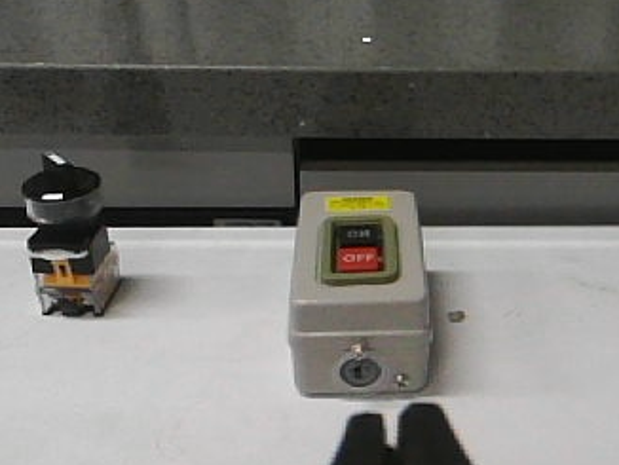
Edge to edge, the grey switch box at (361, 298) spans 0.056 m.
